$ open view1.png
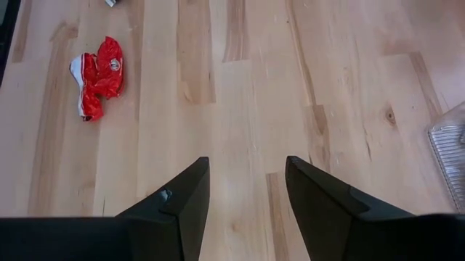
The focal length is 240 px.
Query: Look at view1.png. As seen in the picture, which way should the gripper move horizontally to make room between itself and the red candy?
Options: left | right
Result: right
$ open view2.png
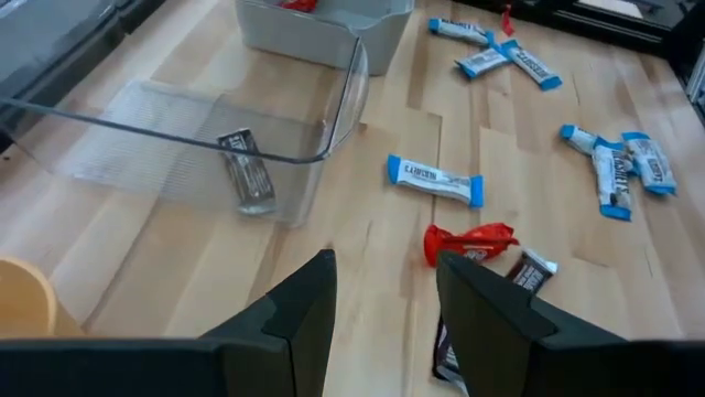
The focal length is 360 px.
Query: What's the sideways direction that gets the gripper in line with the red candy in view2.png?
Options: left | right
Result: right
